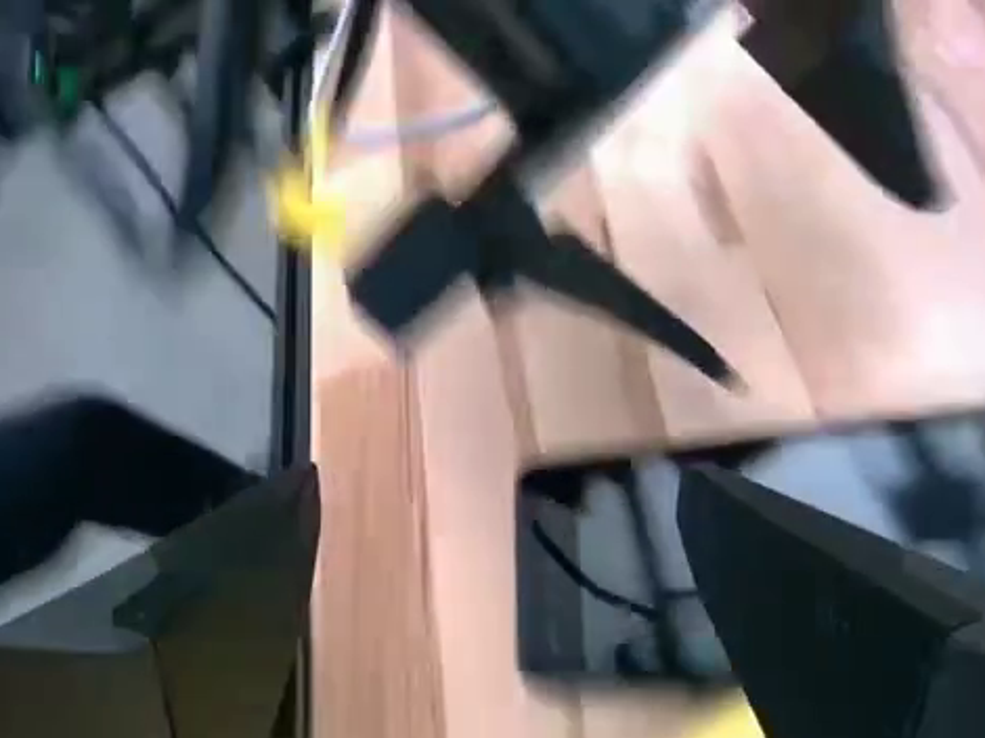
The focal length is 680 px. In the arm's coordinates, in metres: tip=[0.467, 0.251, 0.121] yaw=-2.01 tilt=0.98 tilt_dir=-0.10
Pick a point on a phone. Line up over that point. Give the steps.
Phone: at (960, 483)
Going straight down, the gripper lands at: (658, 632)
Gap right in the picture ≈ 0.088 m
Gap up in the picture ≈ 0.033 m
Picture right, in the arm's axes = (cos(yaw), sin(yaw)) = (cos(-2.01), sin(-2.01)) = (-0.425, -0.905)
Picture up, in the arm's axes = (-sin(yaw), cos(yaw)) = (0.905, -0.425)
Move = gap right × picture right + gap up × picture up = 0.088 × (-0.425, -0.905) + 0.033 × (0.905, -0.425) = (-0.008, -0.094) m
New position = tip + move = (0.467, 0.251) + (-0.008, -0.094) = (0.459, 0.157) m
Distance to move = √((-0.008)² + (-0.094)²) = 0.094 m
Lined up to begin with (within 0.02 m)? 0.094 ≥ 0.02, so no
